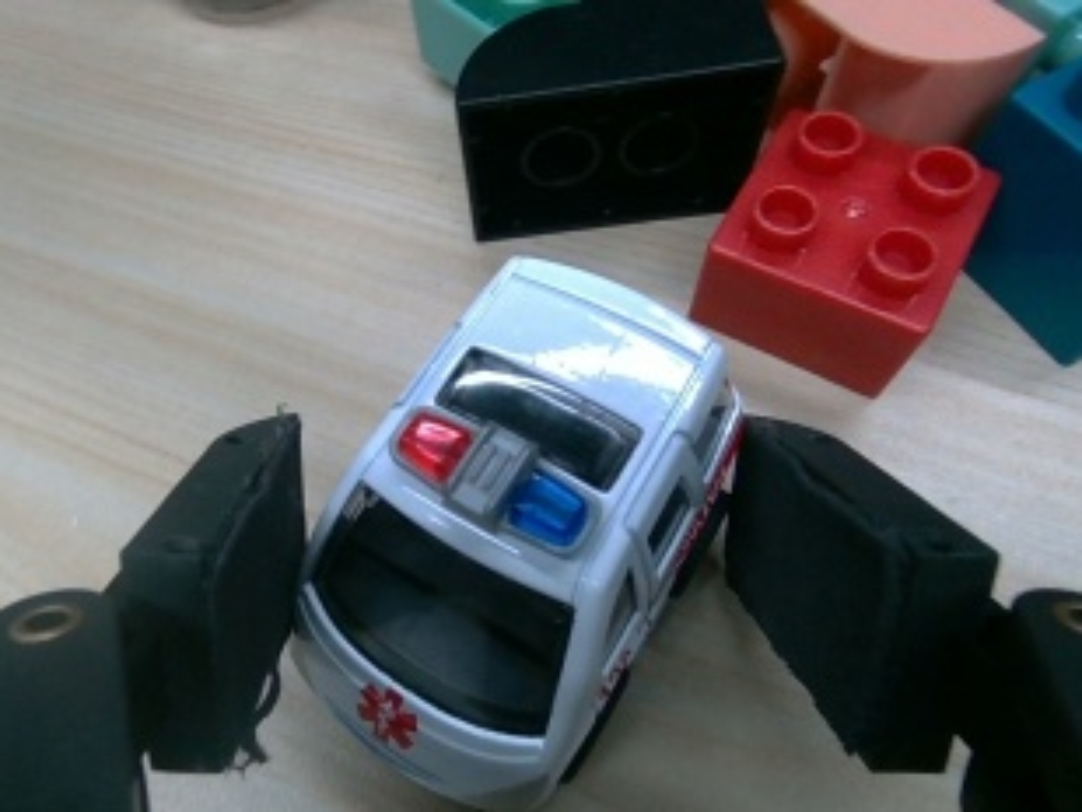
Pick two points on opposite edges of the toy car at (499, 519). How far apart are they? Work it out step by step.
Physical size ≈ 3.9 cm
Edges: (370, 444), (660, 613)
Apparent size = √((660 − 370)² + (613 − 444)²) = 336 px
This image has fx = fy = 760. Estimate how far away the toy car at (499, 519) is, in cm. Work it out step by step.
Depth = focal length × physical size ÷ apparent size = 760 × 3.9 ÷ 336 = 8.8 cm
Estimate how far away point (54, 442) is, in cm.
13.3
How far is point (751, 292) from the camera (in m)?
0.113
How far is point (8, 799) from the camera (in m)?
0.046
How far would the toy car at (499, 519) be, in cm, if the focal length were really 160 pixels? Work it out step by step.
Depth = focal length × physical size ÷ apparent size = 160 × 3.9 ÷ 336 = 1.9 cm
